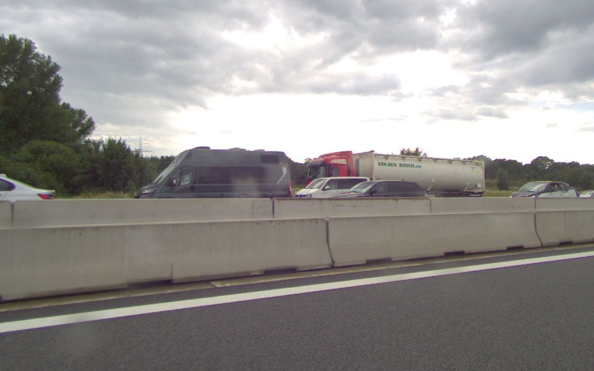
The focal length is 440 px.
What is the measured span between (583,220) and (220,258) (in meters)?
10.3

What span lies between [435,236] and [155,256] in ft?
18.2

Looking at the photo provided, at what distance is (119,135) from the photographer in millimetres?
59994

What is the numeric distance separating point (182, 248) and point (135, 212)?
14.4ft

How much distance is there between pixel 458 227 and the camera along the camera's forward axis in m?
9.32

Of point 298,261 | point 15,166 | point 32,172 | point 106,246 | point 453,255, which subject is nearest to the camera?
point 106,246

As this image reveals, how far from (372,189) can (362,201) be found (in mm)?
577

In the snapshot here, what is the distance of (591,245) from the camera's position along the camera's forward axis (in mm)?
10252

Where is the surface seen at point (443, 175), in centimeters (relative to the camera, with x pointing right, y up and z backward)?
(1164, 82, -3493)

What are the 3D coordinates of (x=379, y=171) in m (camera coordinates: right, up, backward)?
(5.91, 1.01, -31.58)

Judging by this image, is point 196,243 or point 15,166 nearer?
point 196,243

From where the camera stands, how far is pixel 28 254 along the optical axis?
5.38m

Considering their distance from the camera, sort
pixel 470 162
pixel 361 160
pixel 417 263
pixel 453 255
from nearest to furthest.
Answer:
pixel 417 263 → pixel 453 255 → pixel 361 160 → pixel 470 162

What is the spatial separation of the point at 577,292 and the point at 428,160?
29319mm

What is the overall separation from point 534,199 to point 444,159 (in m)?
17.5

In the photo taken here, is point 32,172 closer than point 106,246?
No

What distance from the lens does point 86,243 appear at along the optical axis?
5.70 meters

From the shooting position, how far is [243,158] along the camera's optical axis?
58.9 feet

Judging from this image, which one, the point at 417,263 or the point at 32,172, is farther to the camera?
the point at 32,172

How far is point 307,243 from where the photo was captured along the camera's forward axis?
292 inches

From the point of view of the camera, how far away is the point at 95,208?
9.79 metres

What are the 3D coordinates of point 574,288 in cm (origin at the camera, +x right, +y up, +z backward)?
(393, -140, -626)

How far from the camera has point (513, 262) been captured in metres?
8.01
